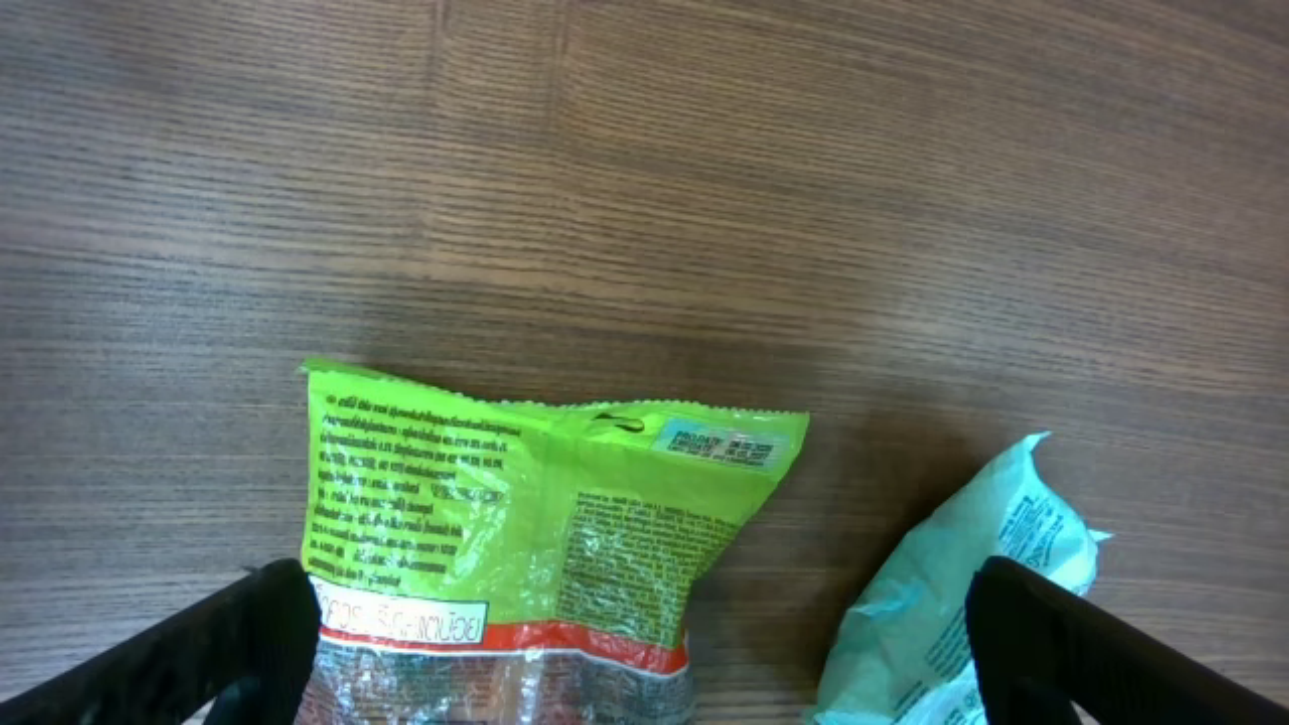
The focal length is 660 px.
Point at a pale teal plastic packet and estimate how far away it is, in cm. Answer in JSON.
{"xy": [901, 671], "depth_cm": 21.4}
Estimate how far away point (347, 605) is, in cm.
16.9
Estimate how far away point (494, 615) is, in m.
0.18
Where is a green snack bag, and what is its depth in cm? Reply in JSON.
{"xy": [520, 524], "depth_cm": 17.9}
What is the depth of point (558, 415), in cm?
18.3
